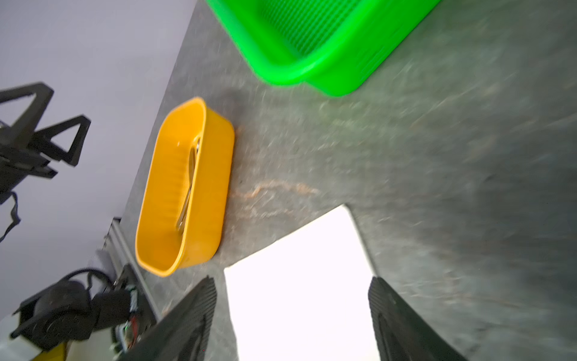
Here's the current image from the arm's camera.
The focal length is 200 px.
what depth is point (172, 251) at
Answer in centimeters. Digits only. 35
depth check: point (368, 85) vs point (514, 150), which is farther point (368, 85)
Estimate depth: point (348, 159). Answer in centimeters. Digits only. 22
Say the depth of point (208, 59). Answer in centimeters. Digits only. 48
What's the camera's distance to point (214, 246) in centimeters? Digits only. 30
